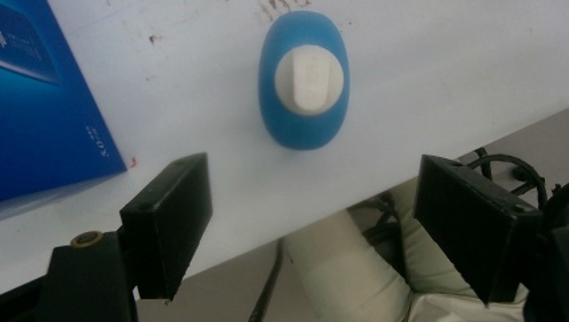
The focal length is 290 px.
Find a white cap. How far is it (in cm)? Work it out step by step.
Position in the image: (309, 75)
Opposite edges: (275, 79), (342, 79)
Span in pixels = 342 - 275 = 67 px
True span ≈ 3.1 cm
Depth = focal length * true span / span in pixels = 290 * 3.1 / 67 = 13.4 cm
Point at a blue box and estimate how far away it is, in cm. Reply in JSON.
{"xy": [58, 149], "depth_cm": 23.8}
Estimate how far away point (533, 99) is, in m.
0.331
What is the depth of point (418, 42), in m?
0.321
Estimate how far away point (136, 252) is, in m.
0.071
